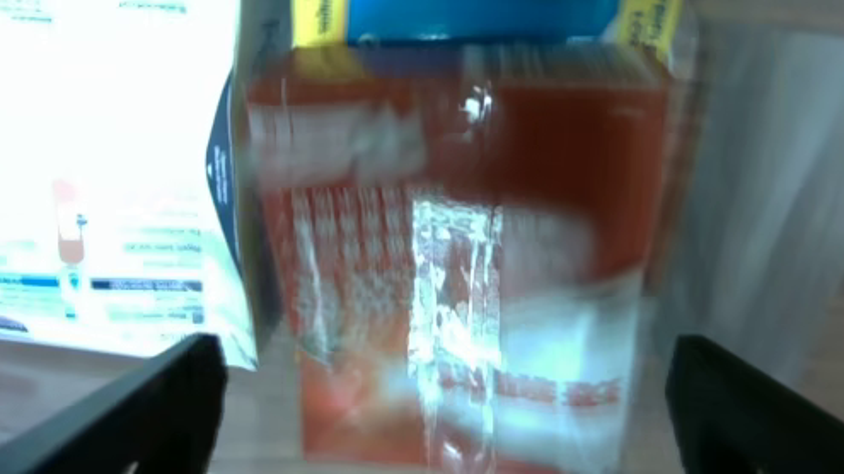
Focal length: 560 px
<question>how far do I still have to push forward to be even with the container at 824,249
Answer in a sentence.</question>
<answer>The container at 824,249 is 6.3 centimeters ahead.</answer>
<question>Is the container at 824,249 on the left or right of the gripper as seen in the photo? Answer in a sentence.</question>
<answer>For the container at 824,249, it's right.</answer>
